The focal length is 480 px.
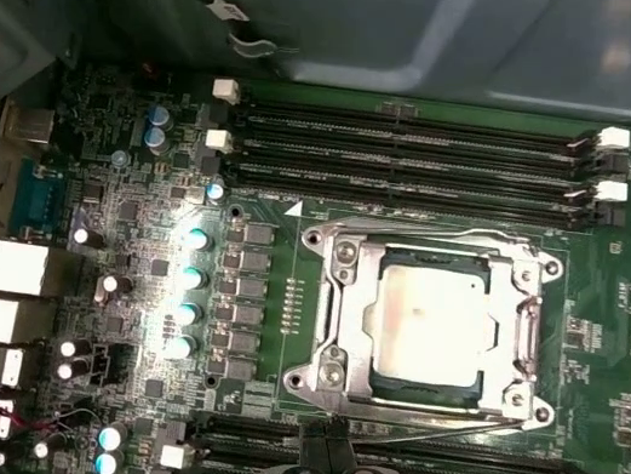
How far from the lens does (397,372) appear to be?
179mm

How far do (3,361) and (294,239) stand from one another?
0.380 ft

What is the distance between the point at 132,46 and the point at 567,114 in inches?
6.92

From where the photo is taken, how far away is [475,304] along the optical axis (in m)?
0.18

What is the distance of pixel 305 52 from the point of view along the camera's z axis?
18.4cm

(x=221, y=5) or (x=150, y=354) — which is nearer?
(x=221, y=5)

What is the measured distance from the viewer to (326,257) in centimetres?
18.6

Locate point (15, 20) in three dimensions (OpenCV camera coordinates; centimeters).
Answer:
(-8.2, -5.9, 12.5)

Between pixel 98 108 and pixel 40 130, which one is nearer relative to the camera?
pixel 40 130

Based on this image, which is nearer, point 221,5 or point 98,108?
point 221,5

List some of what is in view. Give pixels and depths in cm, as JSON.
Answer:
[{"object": "case wall", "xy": [447, 12], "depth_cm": 14.9}, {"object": "capacitors", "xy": [191, 278], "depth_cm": 17.9}, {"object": "cpu", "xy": [426, 320], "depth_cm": 18.1}]

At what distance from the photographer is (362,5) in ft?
0.50

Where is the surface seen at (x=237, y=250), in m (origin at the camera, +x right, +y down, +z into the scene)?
(-0.031, 0.005, 0.188)

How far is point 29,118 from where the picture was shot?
0.545 feet

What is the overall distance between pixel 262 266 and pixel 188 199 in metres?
0.04

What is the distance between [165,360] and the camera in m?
0.18

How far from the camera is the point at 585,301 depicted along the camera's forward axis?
19.3 cm

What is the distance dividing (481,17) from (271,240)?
0.338ft
